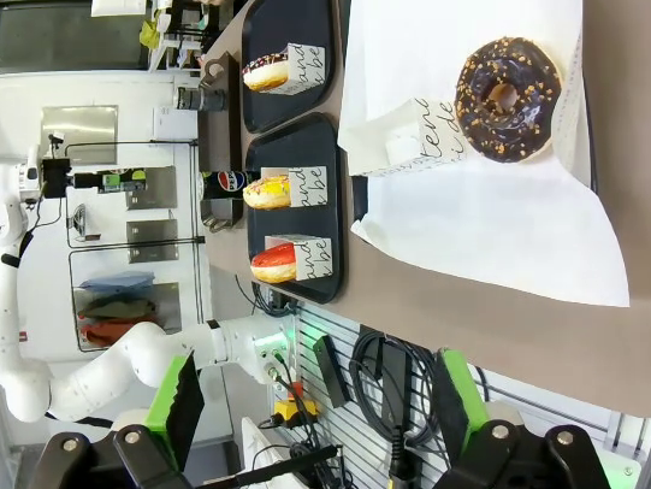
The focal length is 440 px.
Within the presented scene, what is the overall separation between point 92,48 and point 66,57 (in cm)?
24.6

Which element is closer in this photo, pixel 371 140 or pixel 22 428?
pixel 371 140

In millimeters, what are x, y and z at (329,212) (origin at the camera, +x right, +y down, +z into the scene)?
(5, -41, 562)

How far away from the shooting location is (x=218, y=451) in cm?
375.0

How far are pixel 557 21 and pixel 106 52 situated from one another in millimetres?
4038

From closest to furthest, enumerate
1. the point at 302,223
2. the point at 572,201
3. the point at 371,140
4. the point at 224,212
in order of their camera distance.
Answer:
the point at 572,201, the point at 371,140, the point at 302,223, the point at 224,212

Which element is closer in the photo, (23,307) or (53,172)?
(53,172)

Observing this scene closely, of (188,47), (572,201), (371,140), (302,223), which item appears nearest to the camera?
(572,201)

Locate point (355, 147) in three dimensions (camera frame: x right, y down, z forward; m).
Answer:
(0.030, -0.094, 0.420)

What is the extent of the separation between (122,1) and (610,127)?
2.82 m

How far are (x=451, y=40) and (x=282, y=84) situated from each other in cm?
27.8

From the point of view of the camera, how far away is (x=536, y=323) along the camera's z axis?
1.055ft

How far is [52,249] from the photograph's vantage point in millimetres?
3228

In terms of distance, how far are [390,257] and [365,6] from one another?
28.0cm

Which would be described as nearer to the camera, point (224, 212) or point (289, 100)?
point (289, 100)

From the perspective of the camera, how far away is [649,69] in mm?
209

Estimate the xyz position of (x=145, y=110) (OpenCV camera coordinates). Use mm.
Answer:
(-1534, -1157, 3425)

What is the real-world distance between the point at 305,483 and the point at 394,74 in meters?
0.87

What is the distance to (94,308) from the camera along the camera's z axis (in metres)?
3.40

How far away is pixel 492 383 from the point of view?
458 mm

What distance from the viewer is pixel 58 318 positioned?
3294 millimetres

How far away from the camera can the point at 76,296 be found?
3329 millimetres

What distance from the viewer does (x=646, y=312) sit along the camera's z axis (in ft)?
0.77
